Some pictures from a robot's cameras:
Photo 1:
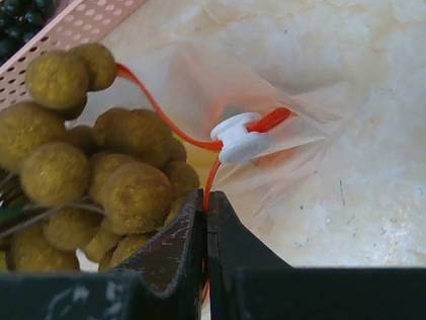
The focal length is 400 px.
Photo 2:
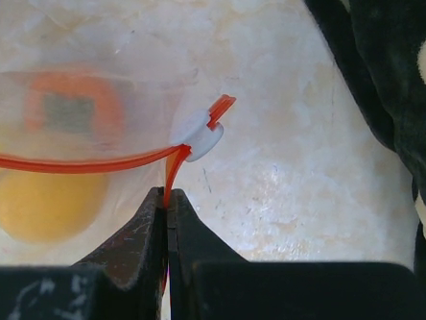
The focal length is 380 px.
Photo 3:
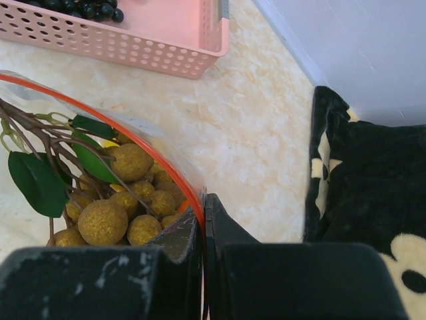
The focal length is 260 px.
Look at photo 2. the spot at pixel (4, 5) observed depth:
33.8 cm
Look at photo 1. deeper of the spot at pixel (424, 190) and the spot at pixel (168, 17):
the spot at pixel (168, 17)
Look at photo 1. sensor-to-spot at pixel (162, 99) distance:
39.8 cm
